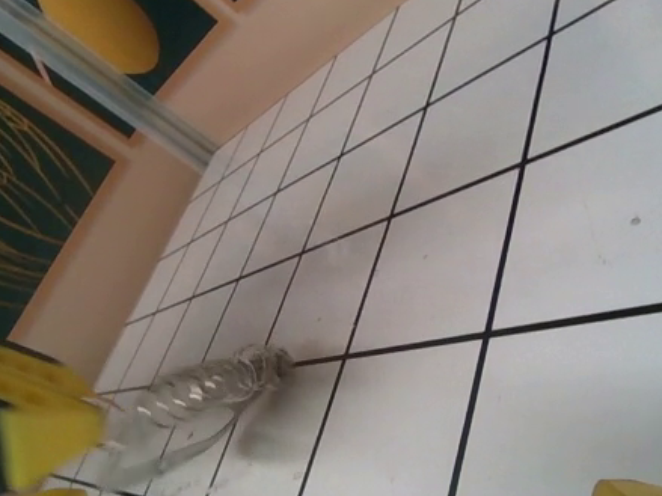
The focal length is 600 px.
**nearer the camera? the spot at pixel (242,45) or the spot at pixel (566,210)
Format: JSON**
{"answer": "spot at pixel (566,210)"}

**How much distance separates the camera from the spot at pixel (505,222), in cm? Format: JSON**
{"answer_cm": 29.6}

**Find the distance between the spot at pixel (314,483) and the spot at pixel (505,222). Report lengths in cm. Format: JSON**
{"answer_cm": 16.2}

**Which object, the spot at pixel (653,195) or the spot at pixel (321,156), has more distance to the camera? Format: JSON**
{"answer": "spot at pixel (321,156)"}

